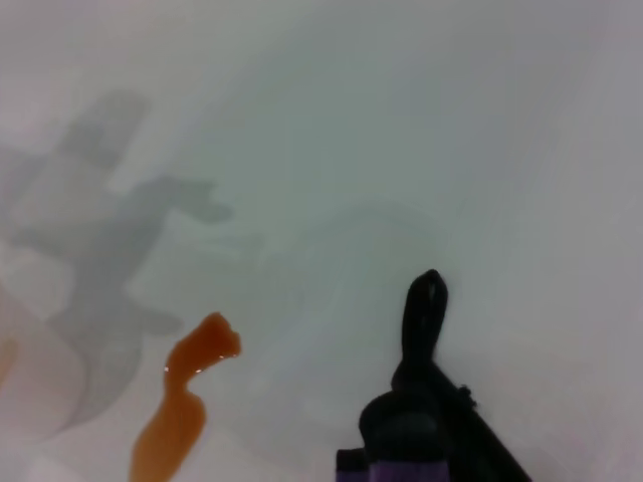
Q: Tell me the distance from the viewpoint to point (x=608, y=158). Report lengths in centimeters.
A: 32cm or so.
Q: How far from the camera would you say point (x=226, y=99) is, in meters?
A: 0.43m or so.
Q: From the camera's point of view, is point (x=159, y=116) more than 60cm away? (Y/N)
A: N.
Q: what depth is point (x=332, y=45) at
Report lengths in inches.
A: The depth is 17in.
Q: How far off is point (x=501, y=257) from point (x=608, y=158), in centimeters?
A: I'd say 8cm.
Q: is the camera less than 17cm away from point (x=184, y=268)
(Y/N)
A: N.
